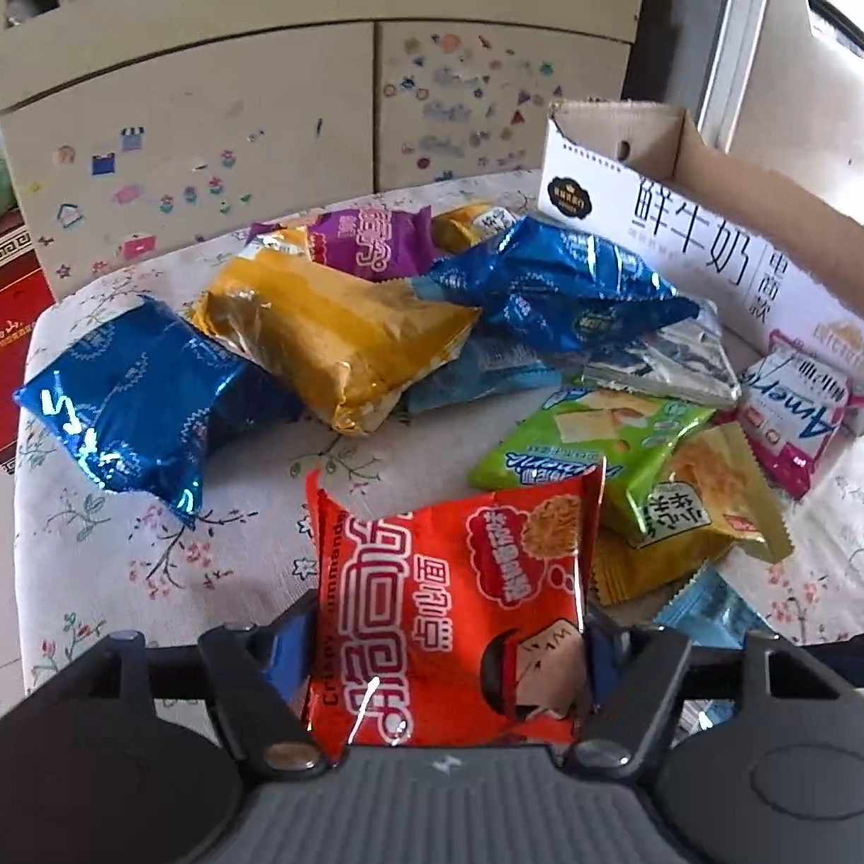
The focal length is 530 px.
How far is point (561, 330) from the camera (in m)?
0.20
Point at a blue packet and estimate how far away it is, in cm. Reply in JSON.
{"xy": [143, 397], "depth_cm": 15.6}
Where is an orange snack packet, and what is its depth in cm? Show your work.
Position in the image: (451, 609)
Opposite edges: (317, 616), (583, 607)
Apparent size = √((583 − 317)² + (616 − 607)²) = 266 px
Real size ≈ 6.3 cm
Distance from the camera = focal length × real size ÷ apparent size = 530 × 6.3 ÷ 266 = 12.6 cm
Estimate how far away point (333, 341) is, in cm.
18.8
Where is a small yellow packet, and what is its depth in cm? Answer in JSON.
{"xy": [466, 225], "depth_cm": 31.0}
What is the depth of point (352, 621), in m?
0.12
